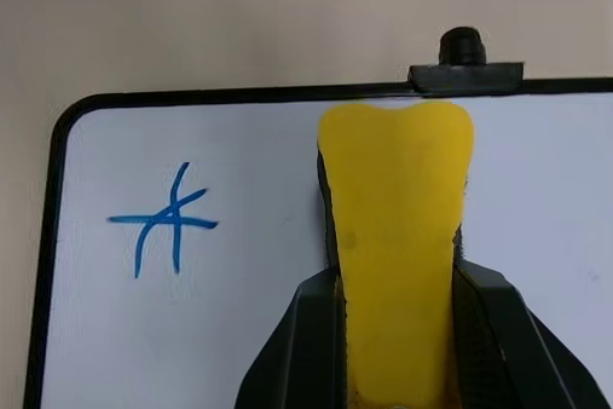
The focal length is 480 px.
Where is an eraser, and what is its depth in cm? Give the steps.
Position in the image: (394, 240)
Endpoints: (395, 109), (395, 408)
Size in pixels = 408 - 109 = 299 px
Physical size ~ 6.0 cm
Distance from the camera = focal length * physical size / size in pixels = 480 * 6.0 / 299 = 9.6 cm
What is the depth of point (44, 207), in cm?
12.6
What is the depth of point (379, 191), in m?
0.096
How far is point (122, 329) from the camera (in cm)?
11.8
